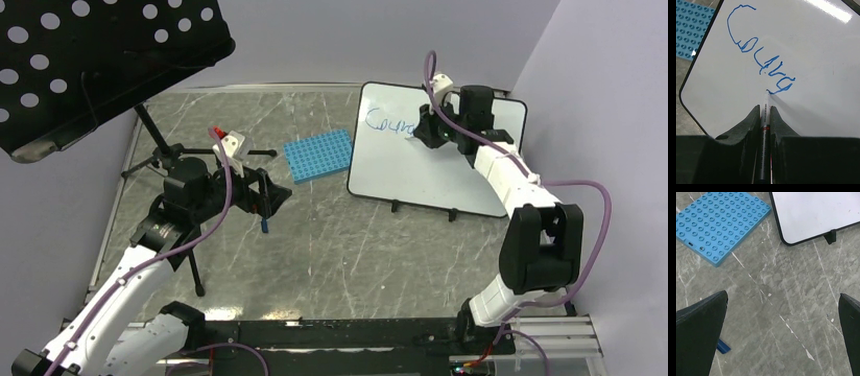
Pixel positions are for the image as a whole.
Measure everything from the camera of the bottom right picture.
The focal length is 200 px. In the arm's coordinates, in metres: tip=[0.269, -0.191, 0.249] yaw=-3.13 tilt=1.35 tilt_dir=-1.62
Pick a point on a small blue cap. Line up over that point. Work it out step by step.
Small blue cap: pixel (722, 346)
Where the gripper would land: (751, 338)
Error right in the picture ≈ -0.048 m
Error up in the picture ≈ -0.017 m
Picture right, in the arm's axes = (cos(yaw), sin(yaw)) = (cos(-3.13), sin(-3.13)) = (-1.000, -0.012)
Picture up, in the arm's axes = (-sin(yaw), cos(yaw)) = (0.012, -1.000)
Move = error right × picture right + error up × picture up = -0.048 × (-1.000, -0.012) + (-0.017) × (0.012, -1.000) = (0.048, 0.018) m
Target = tip + move = (0.269, -0.191) + (0.048, 0.018) = (0.317, -0.173) m
Length of the move = √(0.048² + 0.018²) = 0.051 m
Lined up to begin with (within 0.02 m)? 0.051 ≥ 0.02, so no
